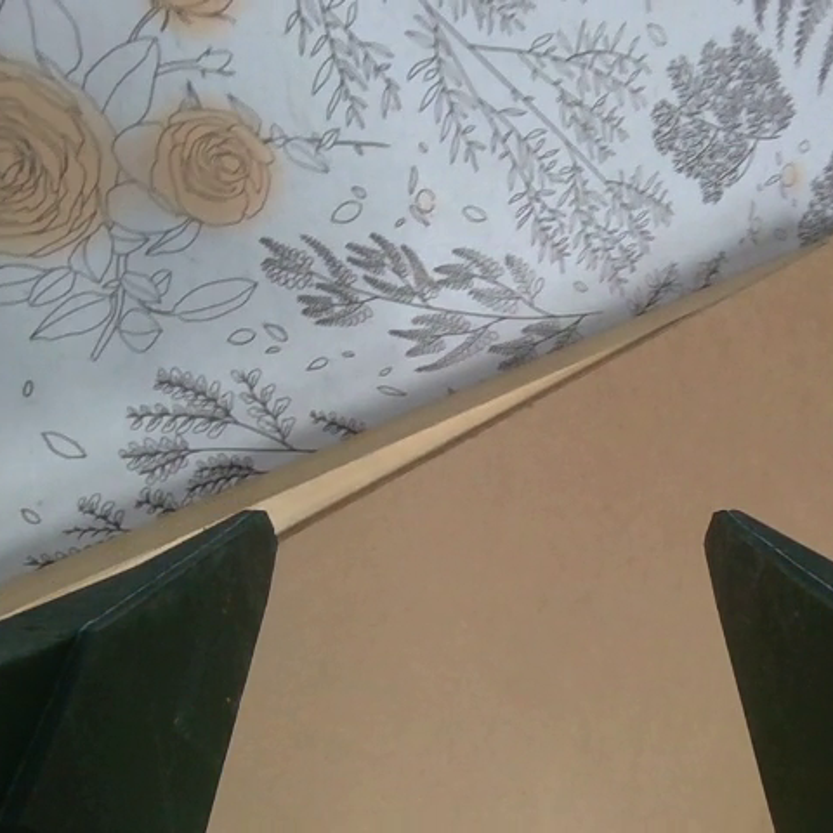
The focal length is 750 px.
I need the distance from the fingertips to the brown backing board at 493,689. Answer: 0.121 m
